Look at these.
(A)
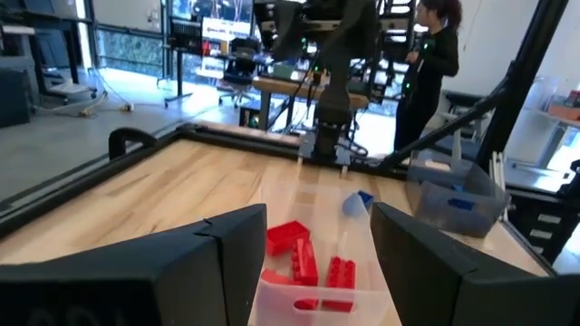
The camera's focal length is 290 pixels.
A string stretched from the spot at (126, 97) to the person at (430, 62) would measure 3.7 metres.
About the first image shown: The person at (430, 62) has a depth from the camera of 1.9 metres.
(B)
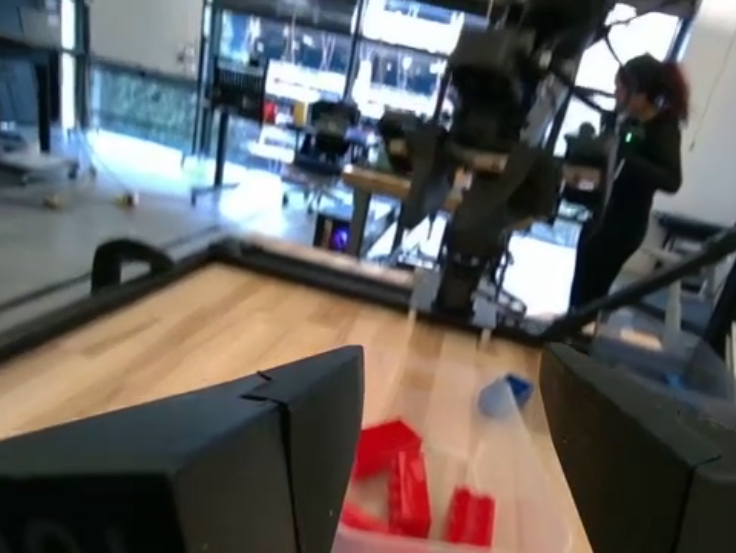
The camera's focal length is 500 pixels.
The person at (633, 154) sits 1.9 metres from the camera.
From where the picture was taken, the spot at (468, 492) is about 0.4 metres away.
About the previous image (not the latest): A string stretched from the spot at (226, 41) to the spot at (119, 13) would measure 1.7 metres.
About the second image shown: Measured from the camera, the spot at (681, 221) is 3.7 metres away.
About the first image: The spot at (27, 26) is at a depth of 3.0 metres.
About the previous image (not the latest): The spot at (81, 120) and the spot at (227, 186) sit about 3.3 metres from each other.
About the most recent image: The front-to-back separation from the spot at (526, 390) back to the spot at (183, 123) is 3.9 metres.
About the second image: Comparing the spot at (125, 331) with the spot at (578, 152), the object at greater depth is the spot at (125, 331).
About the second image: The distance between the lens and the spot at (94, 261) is 0.7 metres.
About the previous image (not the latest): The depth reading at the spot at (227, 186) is 0.5 metres.
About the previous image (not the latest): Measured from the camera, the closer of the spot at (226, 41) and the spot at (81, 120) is the spot at (81, 120).
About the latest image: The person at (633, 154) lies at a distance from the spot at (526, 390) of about 1.7 metres.
